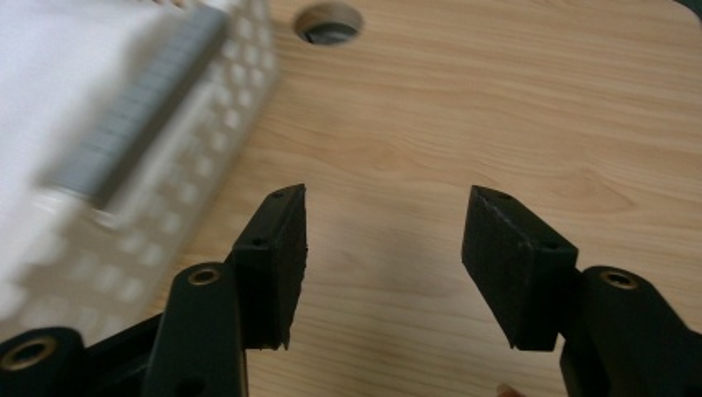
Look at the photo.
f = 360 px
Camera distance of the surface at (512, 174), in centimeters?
18.8 cm

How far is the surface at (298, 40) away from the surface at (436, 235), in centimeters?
16.2 cm

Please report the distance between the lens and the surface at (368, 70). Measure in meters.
0.228 m

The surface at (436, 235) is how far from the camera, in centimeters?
17.3 cm

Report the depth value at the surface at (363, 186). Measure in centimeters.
18.7 cm

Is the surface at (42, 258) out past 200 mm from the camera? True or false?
false

